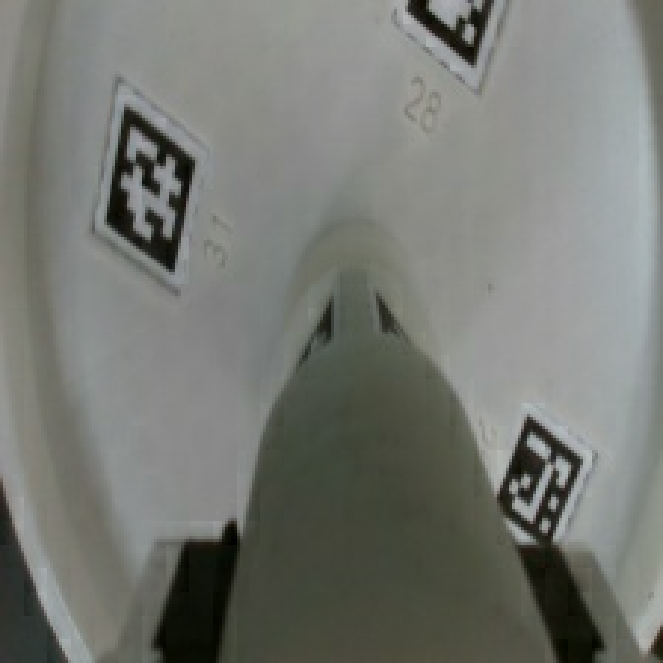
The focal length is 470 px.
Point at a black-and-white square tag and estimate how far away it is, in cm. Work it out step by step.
Pixel: (152, 176)
Opposite edges: (102, 178), (198, 194)
Size in the image = √((198 − 102)² + (194 − 178)²) = 97 px
True size ≈ 2.6 cm
Distance = focal length × true size ÷ size in the image = 470 × 2.6 ÷ 97 = 12.6 cm
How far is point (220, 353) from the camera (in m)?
0.14
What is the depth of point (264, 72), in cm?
12.2
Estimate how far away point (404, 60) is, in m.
0.12
